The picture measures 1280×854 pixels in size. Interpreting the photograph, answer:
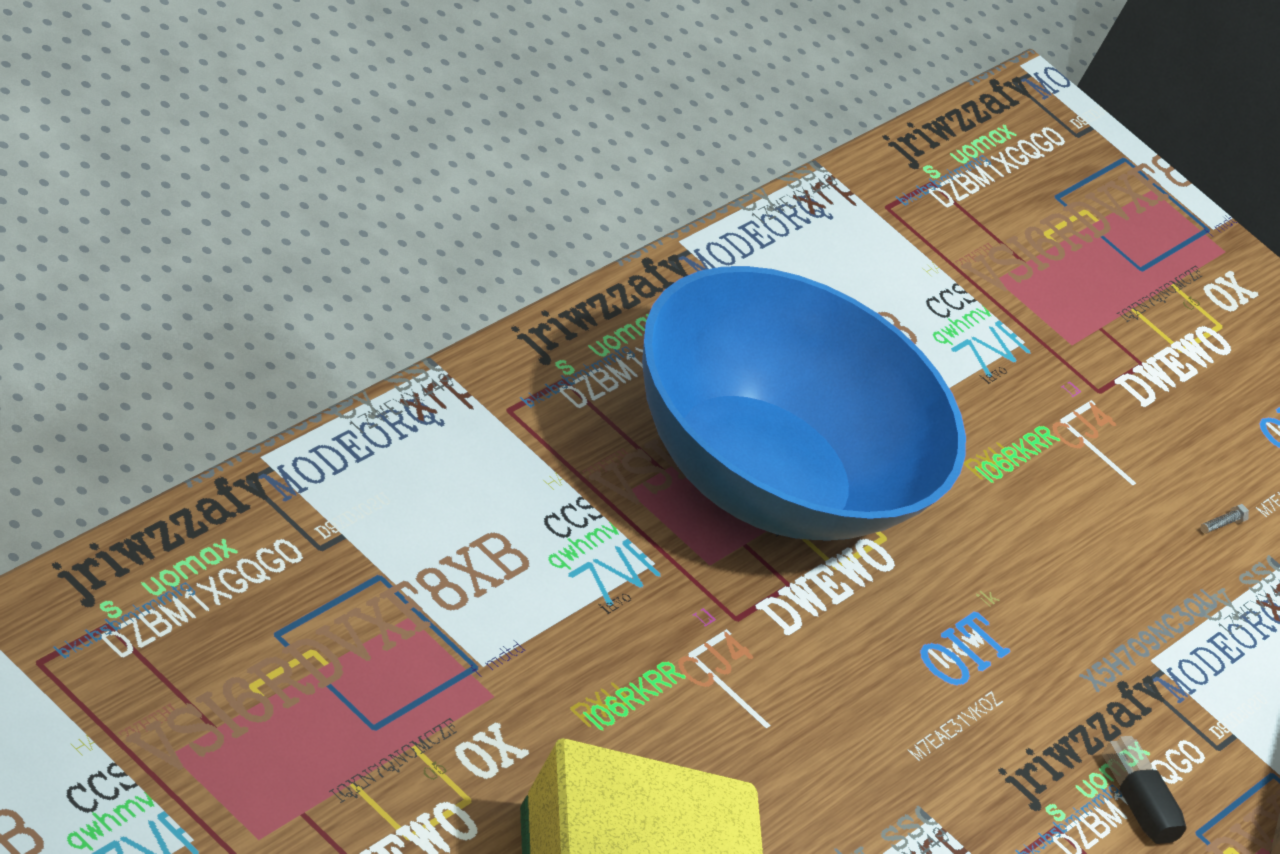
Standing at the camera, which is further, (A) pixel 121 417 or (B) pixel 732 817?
(A) pixel 121 417

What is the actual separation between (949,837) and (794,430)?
18.2 centimetres

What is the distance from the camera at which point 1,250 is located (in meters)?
2.485

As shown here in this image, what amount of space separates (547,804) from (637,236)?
51.88 inches

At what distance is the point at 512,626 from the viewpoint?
59.08 inches

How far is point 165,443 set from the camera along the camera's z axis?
7.960ft

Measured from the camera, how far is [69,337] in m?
2.456

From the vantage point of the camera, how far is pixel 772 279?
5.319 feet

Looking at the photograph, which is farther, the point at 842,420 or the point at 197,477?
the point at 842,420

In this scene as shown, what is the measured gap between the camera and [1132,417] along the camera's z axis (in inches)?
67.46

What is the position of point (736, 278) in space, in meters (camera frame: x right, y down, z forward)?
(0.034, -0.052, 1.615)

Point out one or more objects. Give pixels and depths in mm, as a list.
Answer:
- bolt (1226, 519): 1683 mm

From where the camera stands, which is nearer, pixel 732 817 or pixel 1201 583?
pixel 732 817

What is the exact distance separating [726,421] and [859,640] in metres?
0.100

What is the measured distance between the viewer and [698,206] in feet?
9.042

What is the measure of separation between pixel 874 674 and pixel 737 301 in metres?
0.152

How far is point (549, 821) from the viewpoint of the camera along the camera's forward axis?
4.620ft

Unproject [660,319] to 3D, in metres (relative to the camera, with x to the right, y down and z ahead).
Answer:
(0.007, -0.037, 1.586)
